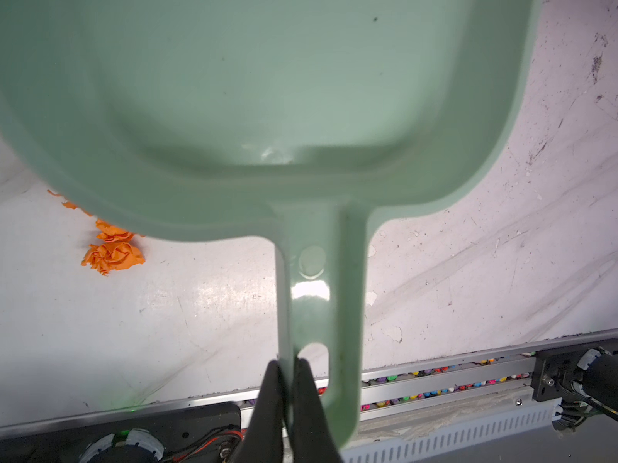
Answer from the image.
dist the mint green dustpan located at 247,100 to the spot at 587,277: 20.4 inches
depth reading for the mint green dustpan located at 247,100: 3.5 inches
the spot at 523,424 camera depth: 16.1 inches
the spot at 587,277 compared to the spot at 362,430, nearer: the spot at 362,430
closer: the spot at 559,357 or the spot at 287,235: the spot at 287,235
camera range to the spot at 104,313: 7.8 inches
